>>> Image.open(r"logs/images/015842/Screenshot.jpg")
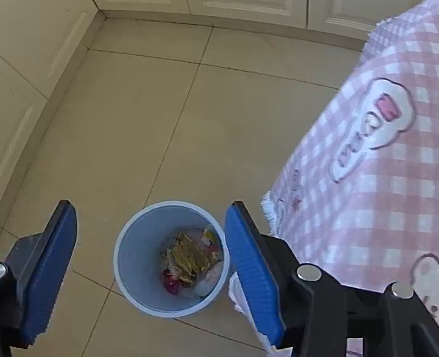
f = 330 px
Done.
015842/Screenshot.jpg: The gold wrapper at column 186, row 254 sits 854mm from the camera.
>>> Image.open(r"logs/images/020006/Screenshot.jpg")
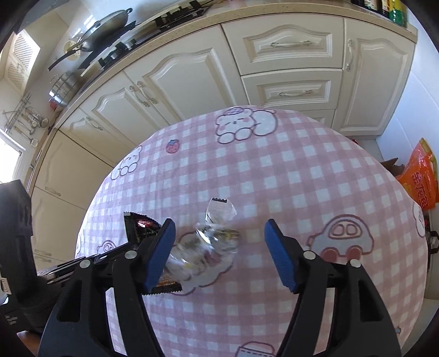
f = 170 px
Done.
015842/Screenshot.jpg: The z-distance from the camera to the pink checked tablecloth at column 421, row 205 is 202mm.
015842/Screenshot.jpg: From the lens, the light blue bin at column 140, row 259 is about 760mm away.
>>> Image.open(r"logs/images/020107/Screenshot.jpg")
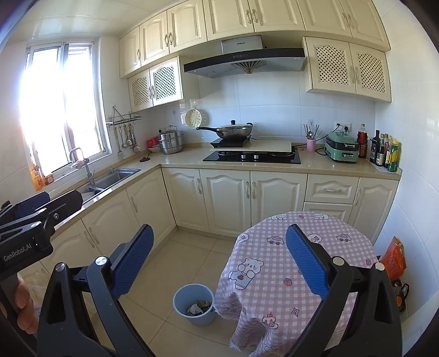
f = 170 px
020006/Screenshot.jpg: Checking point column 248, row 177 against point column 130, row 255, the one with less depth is point column 130, row 255.
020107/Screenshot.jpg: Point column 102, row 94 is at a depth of 1278mm.
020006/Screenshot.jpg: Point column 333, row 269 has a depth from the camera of 66mm.
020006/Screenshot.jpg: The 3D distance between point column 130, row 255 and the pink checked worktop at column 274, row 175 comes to 142mm.
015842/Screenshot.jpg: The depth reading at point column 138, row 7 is 1099mm.
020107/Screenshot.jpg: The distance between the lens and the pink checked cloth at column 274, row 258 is 518mm.
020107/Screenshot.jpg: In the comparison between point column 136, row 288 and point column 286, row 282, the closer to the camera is point column 286, row 282.
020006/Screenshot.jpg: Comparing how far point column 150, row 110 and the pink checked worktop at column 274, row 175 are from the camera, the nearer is the pink checked worktop at column 274, row 175.
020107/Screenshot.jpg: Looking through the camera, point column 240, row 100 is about 1522mm away.
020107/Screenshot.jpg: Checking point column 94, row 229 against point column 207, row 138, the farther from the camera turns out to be point column 207, row 138.
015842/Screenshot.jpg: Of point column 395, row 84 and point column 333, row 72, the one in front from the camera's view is point column 395, row 84.
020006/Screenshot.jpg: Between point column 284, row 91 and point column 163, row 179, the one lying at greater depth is point column 284, row 91.
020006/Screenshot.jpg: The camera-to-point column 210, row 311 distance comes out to 128mm.
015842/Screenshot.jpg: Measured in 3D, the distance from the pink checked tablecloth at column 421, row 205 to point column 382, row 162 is 43mm.
